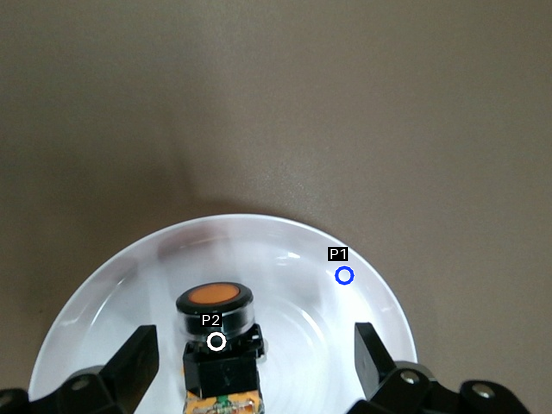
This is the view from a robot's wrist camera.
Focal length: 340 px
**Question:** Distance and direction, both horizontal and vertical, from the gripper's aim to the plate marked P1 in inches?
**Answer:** right by 1.8, then up by 1.0

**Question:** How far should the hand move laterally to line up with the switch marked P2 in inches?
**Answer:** left by 0.6

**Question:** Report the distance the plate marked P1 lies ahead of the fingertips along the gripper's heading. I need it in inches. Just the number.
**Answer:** 0.4

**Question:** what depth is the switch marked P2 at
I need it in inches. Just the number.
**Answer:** 5.6

